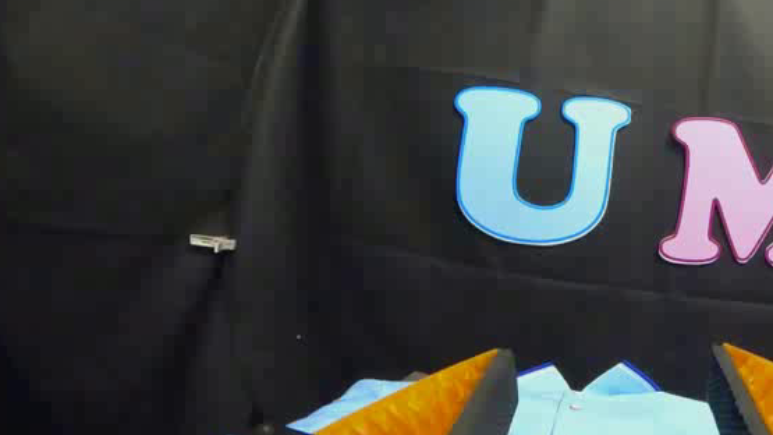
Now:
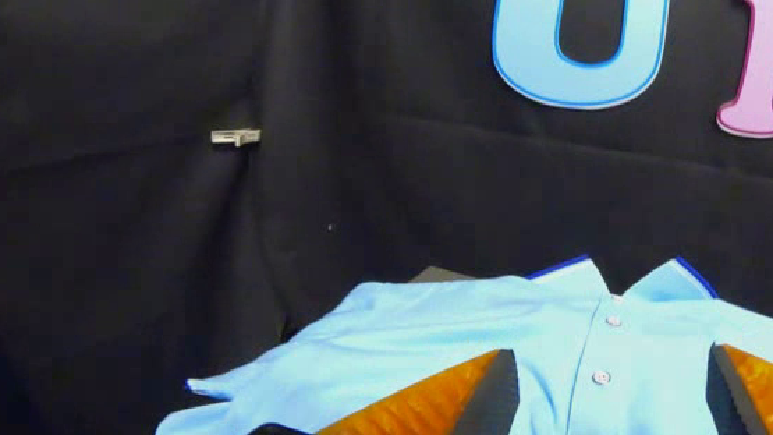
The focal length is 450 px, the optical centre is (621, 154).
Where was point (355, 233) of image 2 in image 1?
[324, 344]
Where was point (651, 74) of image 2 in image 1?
[599, 214]
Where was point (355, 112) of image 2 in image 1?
[327, 233]
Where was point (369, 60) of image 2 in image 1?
[341, 186]
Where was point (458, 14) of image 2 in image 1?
[426, 153]
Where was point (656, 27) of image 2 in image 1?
[603, 171]
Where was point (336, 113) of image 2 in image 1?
[308, 232]
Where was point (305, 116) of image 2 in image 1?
[279, 231]
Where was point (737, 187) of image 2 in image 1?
[680, 309]
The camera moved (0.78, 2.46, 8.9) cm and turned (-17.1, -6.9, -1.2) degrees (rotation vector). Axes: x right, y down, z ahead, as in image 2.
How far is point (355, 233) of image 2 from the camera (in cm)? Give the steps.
Match in image 1: (324, 344)
Lens distortion: too large to triangulate
Depth by eye ≈ 80.1 cm
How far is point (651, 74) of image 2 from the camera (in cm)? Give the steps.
Match in image 1: (599, 214)
Lens distortion: too large to triangulate
Depth by eye ≈ 69.9 cm
